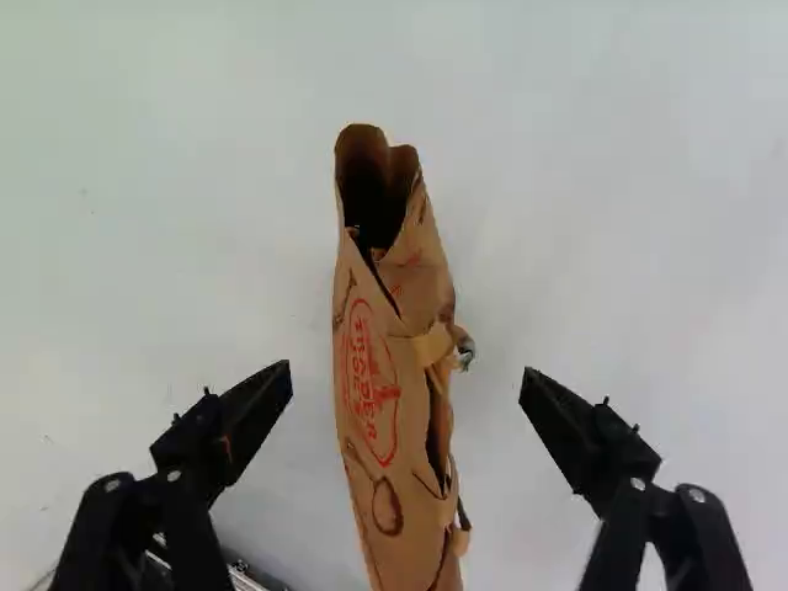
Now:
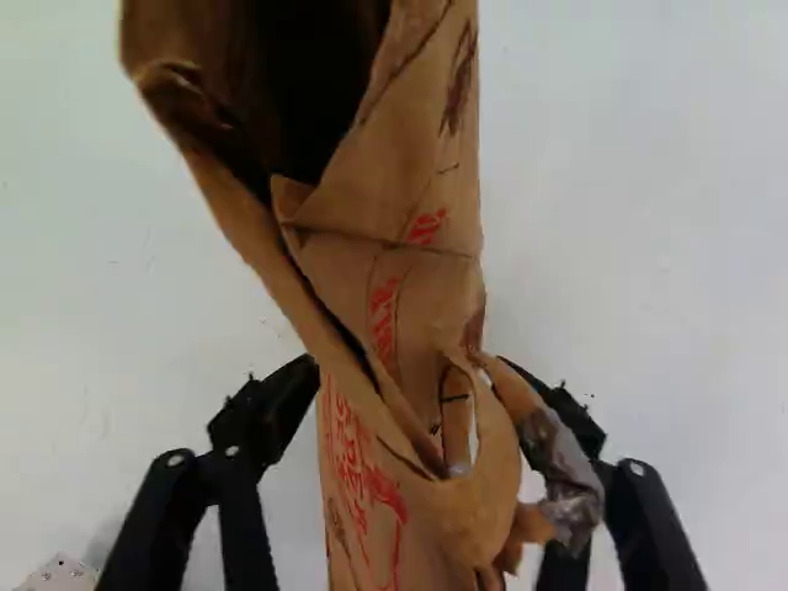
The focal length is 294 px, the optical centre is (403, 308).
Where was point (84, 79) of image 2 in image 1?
[158, 133]
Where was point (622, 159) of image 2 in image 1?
[559, 195]
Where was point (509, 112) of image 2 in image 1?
[475, 162]
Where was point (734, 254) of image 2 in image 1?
[649, 264]
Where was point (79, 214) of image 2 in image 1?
[154, 234]
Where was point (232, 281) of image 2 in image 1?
[270, 285]
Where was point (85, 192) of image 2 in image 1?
[159, 218]
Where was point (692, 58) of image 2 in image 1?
[613, 118]
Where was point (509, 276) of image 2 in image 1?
[477, 281]
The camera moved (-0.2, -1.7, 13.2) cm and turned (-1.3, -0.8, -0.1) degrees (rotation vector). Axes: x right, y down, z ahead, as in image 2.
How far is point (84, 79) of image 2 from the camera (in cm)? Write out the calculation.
Match in image 1: (158, 133)
Lens distortion: too large to triangulate
Depth ≈ 34.8 cm
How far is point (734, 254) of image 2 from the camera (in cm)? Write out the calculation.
Match in image 1: (649, 264)
Lens distortion: too large to triangulate
Depth ≈ 39.8 cm
